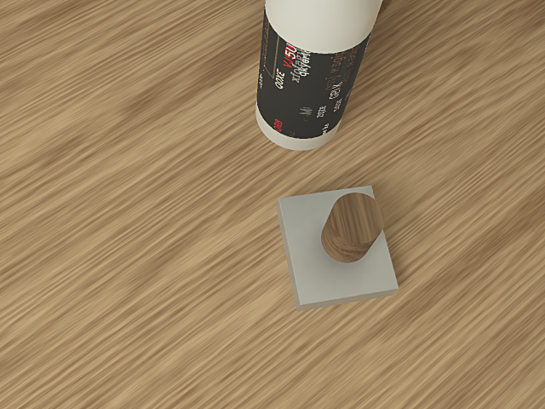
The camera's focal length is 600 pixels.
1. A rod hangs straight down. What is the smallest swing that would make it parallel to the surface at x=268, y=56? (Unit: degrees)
approx. 0 deg
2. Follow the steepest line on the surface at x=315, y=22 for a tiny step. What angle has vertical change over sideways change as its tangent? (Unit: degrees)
approx. 67 deg
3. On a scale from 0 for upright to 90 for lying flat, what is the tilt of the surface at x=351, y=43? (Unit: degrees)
approx. 0 deg
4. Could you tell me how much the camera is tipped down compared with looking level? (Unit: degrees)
approx. 67 deg
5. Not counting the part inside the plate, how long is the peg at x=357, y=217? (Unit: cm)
approx. 3 centimeters
